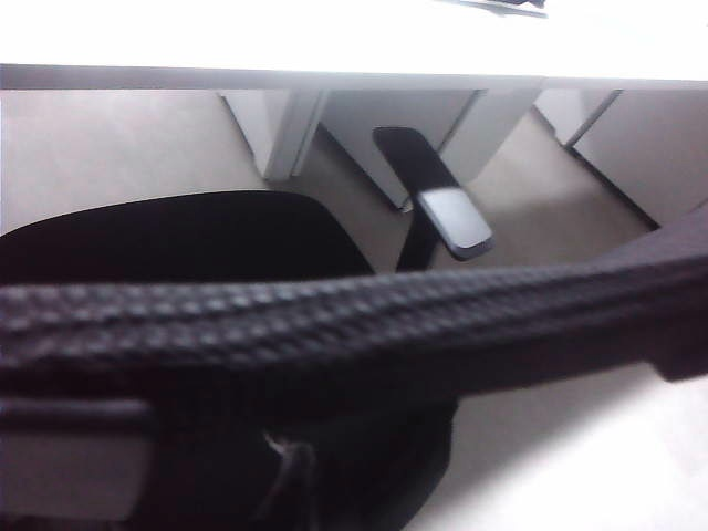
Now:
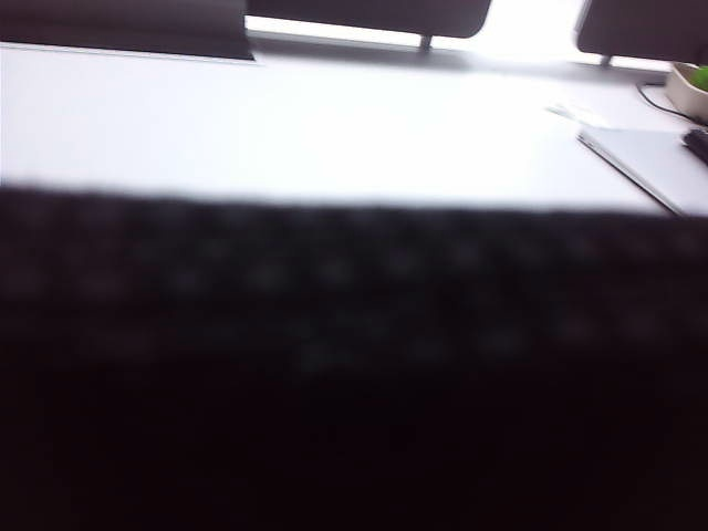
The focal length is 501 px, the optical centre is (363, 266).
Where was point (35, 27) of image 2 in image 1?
out of view
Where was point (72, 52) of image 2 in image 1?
out of view
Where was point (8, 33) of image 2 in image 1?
out of view
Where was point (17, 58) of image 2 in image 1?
out of view
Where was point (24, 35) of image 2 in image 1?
out of view
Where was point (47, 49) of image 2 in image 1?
out of view
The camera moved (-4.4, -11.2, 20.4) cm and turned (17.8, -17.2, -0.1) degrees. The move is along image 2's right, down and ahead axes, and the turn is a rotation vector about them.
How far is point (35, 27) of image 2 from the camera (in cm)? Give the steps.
Same point in image 1: out of view, so can't triangulate
Depth by eye ≈ 61.0 cm
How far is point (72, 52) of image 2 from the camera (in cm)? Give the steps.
Same point in image 1: out of view, so can't triangulate
Depth by eye ≈ 59.8 cm
